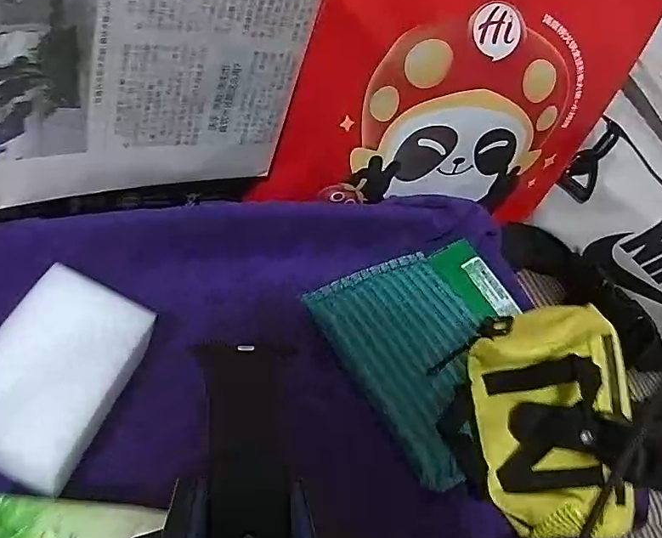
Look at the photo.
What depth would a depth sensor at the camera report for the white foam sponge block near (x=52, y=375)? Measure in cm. Roughly 16.1 centimetres from the viewpoint.
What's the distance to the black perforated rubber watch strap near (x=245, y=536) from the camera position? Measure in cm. Depth: 10.6 centimetres.
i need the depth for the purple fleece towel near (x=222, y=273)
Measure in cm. That's 25.8 centimetres.
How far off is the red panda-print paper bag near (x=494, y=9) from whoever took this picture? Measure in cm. 24.1 centimetres or so.
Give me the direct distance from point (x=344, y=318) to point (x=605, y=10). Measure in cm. approx 24.9 centimetres
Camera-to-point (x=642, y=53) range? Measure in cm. Approximately 30.5 centimetres.
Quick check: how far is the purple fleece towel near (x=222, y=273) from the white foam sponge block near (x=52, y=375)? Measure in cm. Roughly 11.1 centimetres in a straight line.
